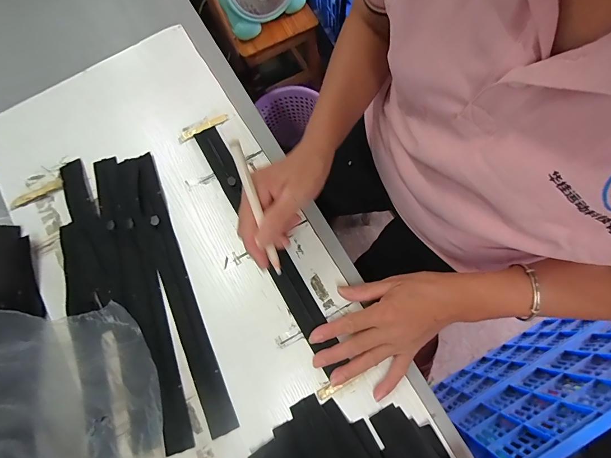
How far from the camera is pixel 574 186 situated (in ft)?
0.664

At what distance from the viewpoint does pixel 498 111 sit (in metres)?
0.225

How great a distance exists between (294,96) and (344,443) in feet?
3.131

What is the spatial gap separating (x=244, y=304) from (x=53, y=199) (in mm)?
285

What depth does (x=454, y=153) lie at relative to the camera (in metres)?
0.285

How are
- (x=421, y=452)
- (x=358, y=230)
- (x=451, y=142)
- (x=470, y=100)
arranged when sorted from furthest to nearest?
(x=358, y=230), (x=421, y=452), (x=451, y=142), (x=470, y=100)

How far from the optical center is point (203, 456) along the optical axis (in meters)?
0.339

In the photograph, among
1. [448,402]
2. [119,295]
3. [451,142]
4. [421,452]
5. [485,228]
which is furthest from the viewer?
[448,402]

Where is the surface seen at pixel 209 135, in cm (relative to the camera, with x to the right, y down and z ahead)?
(-12.6, -12.3, 45.5)

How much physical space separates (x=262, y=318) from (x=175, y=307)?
4.05 inches

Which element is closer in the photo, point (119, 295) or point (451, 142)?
point (451, 142)

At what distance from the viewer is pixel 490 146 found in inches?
9.74

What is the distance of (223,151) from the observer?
46.0cm

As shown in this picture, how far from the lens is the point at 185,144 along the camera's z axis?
1.473 ft

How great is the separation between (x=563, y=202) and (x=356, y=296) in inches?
8.28

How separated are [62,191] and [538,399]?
0.874 meters

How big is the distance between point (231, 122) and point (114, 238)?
20.8 cm

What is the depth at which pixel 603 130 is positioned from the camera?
178 millimetres

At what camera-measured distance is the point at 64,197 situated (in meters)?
0.443

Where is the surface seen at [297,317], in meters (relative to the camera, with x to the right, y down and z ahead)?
(-0.008, 0.103, 0.374)

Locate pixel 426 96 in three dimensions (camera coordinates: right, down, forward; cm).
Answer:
(10.2, -11.0, 27.4)

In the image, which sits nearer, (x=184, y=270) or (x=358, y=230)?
(x=184, y=270)

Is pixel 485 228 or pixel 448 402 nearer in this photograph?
pixel 485 228
